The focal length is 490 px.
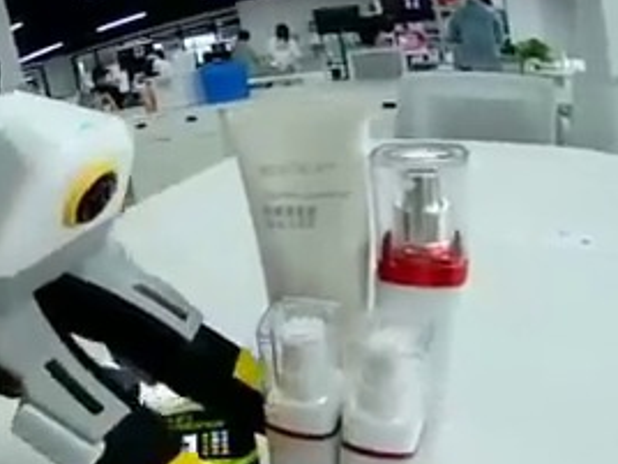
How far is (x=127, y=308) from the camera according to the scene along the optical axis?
18.8 cm

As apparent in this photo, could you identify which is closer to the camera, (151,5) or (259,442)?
(259,442)

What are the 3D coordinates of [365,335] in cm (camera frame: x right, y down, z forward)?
(1.9, 3.3, 15.5)

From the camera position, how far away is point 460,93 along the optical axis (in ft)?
4.008

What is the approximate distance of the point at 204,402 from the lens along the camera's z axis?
7.80 inches

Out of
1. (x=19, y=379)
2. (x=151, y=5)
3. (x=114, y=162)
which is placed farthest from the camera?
(x=151, y=5)

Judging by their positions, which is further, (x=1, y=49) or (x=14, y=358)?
(x=1, y=49)

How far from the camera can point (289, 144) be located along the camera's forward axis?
193 mm

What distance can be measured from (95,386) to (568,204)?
2.174 ft

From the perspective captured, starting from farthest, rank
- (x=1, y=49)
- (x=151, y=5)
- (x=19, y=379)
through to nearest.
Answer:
1. (x=151, y=5)
2. (x=1, y=49)
3. (x=19, y=379)

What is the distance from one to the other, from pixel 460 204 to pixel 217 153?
2.703 meters

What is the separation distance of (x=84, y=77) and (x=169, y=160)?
2.923m

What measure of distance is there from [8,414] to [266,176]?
0.270 meters

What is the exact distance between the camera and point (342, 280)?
0.204m

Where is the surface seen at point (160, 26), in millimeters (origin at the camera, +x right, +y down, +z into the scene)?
(-1575, -2474, 5198)

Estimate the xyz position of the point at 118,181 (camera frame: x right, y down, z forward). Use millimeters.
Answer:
(-68, -20, 167)

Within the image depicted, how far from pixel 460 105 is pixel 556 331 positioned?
0.984m

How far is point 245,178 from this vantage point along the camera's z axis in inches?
8.08

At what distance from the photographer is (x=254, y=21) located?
215.17 inches

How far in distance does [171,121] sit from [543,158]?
2.365 m

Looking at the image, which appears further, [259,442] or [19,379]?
[259,442]

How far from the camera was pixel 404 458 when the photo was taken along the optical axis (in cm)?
15.0

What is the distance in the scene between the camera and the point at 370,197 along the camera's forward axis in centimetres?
19.4
